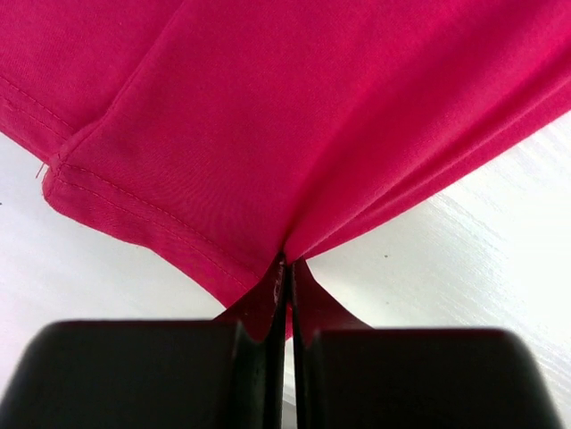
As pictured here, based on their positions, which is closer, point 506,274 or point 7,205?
point 506,274

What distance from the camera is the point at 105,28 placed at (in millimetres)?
111

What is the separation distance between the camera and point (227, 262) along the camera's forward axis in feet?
0.502

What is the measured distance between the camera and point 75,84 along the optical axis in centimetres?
12.2

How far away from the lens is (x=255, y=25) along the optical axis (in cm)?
10.3

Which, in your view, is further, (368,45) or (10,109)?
(10,109)

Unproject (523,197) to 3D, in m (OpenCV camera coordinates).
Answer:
(0.080, -0.007, 0.119)

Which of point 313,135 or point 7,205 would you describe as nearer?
point 313,135

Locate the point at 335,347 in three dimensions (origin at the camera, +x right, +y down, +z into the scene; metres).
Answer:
(0.004, 0.012, 0.032)

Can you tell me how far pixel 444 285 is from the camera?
145 mm

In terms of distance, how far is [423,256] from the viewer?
0.456 feet

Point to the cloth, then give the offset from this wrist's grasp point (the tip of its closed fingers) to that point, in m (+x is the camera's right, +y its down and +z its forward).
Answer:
(293, 116), offset (0.003, -0.052, -0.033)

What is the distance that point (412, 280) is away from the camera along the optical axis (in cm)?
14.7

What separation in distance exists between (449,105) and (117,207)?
12.8 cm

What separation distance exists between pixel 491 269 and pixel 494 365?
12.3cm

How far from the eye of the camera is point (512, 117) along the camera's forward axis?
10.5cm

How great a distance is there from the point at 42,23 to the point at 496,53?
14.0cm

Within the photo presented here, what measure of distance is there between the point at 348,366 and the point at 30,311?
237mm
